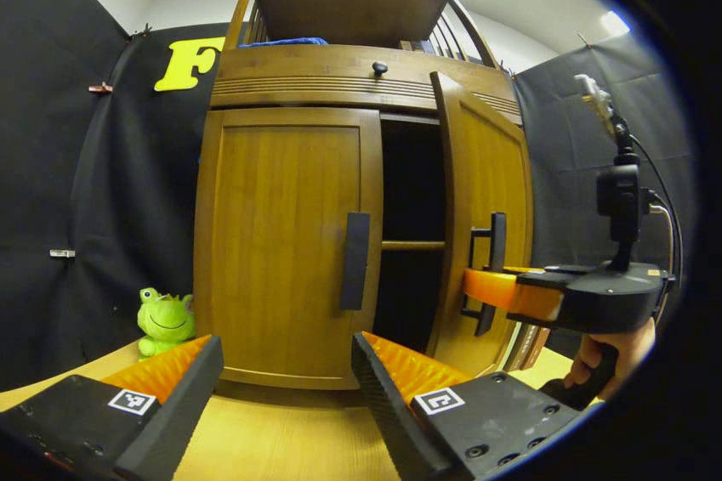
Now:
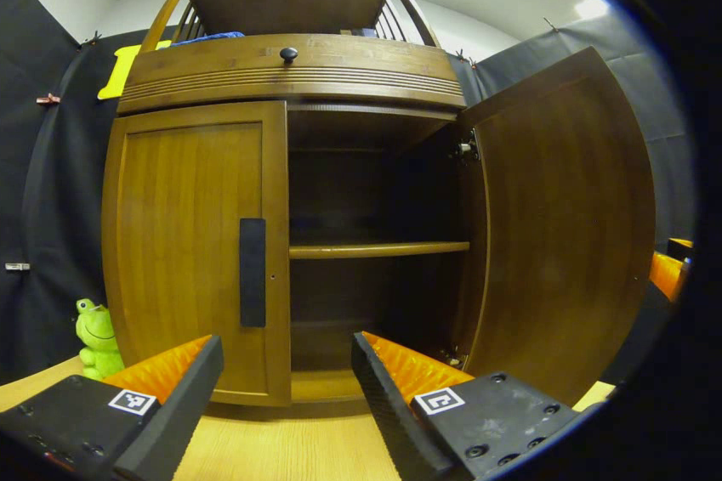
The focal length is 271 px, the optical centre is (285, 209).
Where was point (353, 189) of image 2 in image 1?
[411, 192]
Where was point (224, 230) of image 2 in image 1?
[325, 223]
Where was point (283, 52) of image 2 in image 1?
[374, 65]
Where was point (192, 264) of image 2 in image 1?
[291, 254]
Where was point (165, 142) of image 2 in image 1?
[267, 138]
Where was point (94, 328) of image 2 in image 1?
[161, 317]
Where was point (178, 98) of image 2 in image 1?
[277, 97]
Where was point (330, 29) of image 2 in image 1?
[394, 40]
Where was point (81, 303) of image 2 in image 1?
[145, 292]
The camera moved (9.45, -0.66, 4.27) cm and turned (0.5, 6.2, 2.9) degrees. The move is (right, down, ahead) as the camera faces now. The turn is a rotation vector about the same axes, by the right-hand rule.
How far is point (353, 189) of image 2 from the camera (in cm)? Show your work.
Match in image 1: (411, 192)
Lens distortion: too large to triangulate
Depth: about 70.7 cm
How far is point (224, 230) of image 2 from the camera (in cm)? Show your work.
Match in image 1: (325, 223)
Lens distortion: small
Corrected for the turn = (325, 223) rotated by (-0.5, -6.2, -2.9) degrees = (296, 224)
Parallax in x = 296 - 224 = 72 px
Pixels from centre = 296 - 285 = 11 px
Depth = (focal length * move right - pixels from centre * move ahead) / parallax = (271 * 9.45 - 11 * 4.27) / 72 = (2560.95 - 46.97) / 72 = 2513.98 / 72 = 34.9 cm
